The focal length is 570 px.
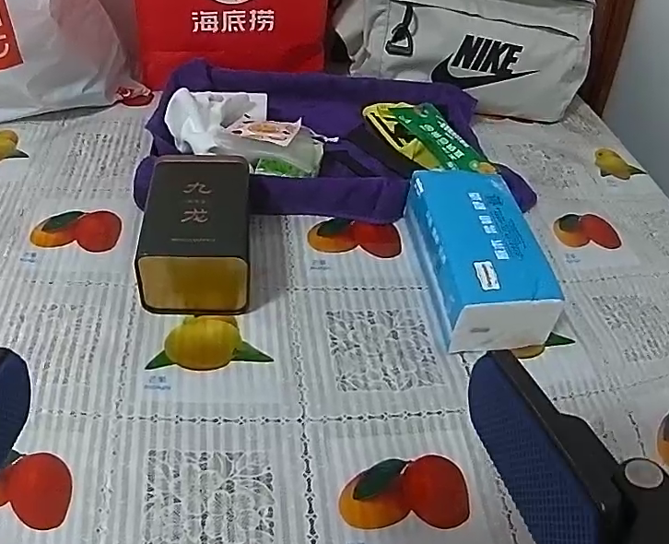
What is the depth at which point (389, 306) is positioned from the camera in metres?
0.453

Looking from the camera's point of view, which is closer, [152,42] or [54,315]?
[54,315]

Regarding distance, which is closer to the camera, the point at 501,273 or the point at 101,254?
the point at 501,273

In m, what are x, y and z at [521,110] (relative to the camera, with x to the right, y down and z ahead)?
(0.249, -0.202, 0.692)

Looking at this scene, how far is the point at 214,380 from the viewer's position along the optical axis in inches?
14.95

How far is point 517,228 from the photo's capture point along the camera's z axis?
1.459 feet

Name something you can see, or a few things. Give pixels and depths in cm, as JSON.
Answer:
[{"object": "blue tissue pack", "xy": [486, 258], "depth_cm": 41.4}, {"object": "green packet", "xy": [430, 134], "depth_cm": 55.7}, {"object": "dark tin", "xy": [193, 235], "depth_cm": 38.9}, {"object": "purple cloth", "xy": [334, 147], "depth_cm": 58.8}]

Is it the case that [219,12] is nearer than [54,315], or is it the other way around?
[54,315]

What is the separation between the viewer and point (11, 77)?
502 mm

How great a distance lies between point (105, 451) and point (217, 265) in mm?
148

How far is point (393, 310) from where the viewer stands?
17.73 inches

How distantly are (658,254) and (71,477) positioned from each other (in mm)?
575

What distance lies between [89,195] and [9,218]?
0.081m

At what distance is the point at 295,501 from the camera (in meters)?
0.327

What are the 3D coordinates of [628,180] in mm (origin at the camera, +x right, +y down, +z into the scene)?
(373, -101, 637)

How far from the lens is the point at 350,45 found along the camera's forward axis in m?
0.670

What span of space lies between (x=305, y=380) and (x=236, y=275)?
89 mm

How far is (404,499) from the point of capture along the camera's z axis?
337 mm
